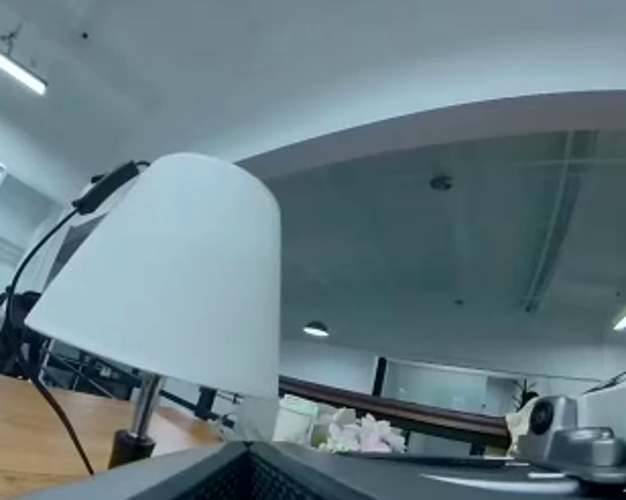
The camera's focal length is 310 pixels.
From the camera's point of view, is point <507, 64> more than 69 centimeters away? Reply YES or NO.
YES
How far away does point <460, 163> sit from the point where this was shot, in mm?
It's about 2567 millimeters away.
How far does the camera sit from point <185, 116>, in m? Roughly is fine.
The depth is 3.02 meters.
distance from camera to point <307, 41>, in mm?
About 2187 millimeters.
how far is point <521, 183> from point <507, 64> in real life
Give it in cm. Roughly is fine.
roughly 151 centimeters
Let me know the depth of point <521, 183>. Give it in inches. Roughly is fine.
I'd say 101 inches.
